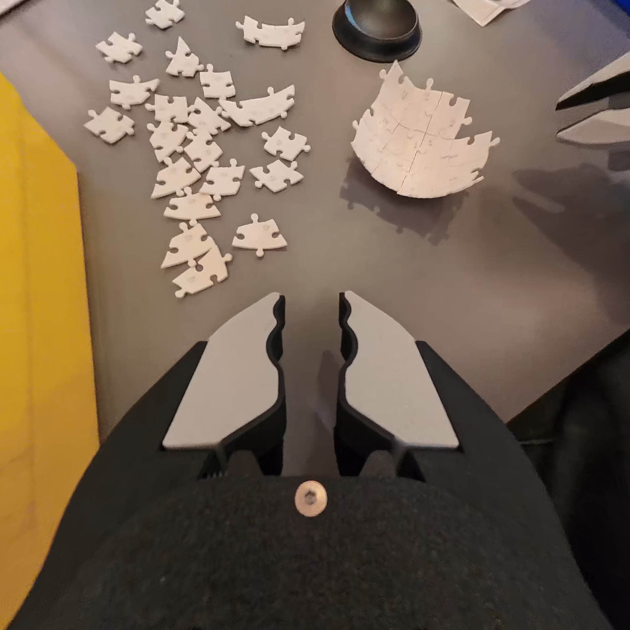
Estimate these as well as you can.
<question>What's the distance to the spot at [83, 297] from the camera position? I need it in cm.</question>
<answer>17.5 cm from the camera.</answer>
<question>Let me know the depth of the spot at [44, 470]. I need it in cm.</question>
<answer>The camera is 11.8 cm from the spot at [44, 470].</answer>
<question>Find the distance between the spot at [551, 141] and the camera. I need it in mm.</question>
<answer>About 249 mm.</answer>
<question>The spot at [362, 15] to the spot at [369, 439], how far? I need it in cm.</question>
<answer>37.0 cm</answer>
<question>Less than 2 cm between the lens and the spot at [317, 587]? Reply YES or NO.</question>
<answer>NO</answer>
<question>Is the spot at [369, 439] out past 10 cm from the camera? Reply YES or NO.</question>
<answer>NO</answer>
